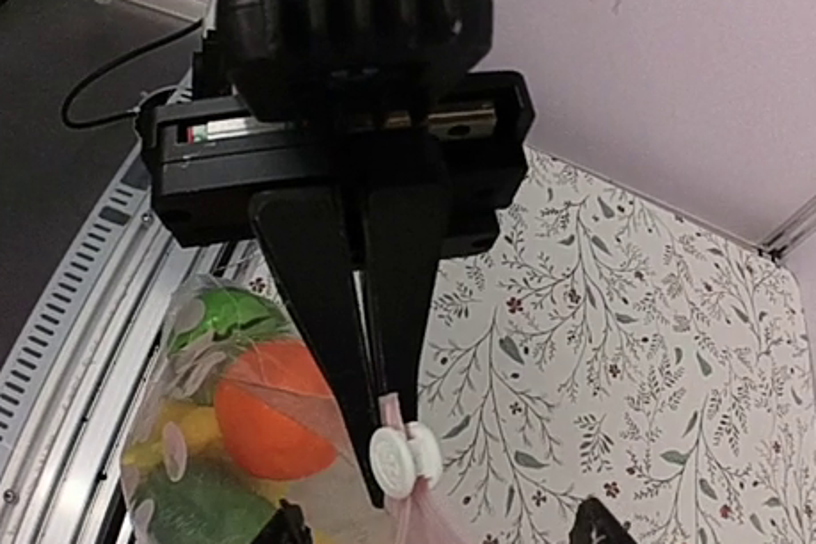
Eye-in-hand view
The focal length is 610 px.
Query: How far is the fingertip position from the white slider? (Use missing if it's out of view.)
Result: Estimated at 1.2 inches.
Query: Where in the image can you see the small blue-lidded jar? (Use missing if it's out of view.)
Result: missing
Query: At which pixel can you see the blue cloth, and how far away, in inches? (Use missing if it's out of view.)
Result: missing
